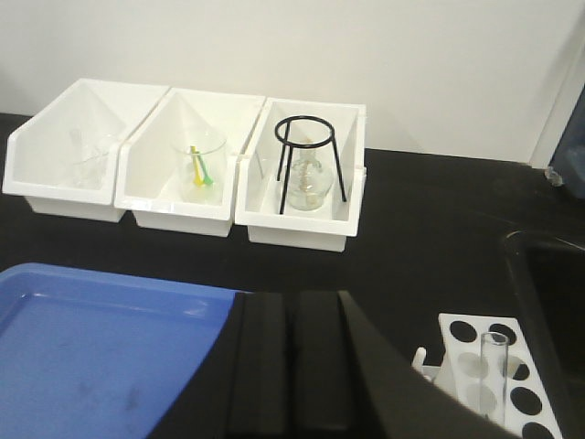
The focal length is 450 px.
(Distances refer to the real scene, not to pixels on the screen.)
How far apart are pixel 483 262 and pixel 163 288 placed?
405mm

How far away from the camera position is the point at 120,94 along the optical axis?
744mm

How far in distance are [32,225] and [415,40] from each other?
0.613 meters

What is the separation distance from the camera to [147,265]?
0.581 m

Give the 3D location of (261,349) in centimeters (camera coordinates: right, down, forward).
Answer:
(-0.6, 2.8, 9.0)

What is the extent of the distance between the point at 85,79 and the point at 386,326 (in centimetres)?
60.7

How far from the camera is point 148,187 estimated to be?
64.4cm

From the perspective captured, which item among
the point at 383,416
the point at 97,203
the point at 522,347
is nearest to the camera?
the point at 383,416

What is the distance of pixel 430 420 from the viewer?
0.218 ft

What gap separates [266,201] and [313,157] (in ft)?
0.347

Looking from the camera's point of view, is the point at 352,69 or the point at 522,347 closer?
the point at 522,347

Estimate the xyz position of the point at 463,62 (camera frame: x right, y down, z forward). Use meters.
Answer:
(0.259, -0.219, 0.690)

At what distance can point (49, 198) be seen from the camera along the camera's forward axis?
1.977 feet

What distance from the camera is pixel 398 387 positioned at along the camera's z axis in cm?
7.5

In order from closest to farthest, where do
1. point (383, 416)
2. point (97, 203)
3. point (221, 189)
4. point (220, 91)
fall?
point (383, 416) → point (97, 203) → point (221, 189) → point (220, 91)

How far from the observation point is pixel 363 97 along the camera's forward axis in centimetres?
75.0

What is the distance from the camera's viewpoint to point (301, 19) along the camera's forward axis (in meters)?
0.687

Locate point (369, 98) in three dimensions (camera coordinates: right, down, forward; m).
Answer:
(0.127, -0.180, 0.749)

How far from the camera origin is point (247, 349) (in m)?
0.090

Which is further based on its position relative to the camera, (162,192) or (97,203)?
(162,192)

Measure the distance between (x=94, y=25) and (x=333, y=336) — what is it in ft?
2.621

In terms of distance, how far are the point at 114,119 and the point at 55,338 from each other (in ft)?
1.308

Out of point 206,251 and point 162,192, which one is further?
point 162,192
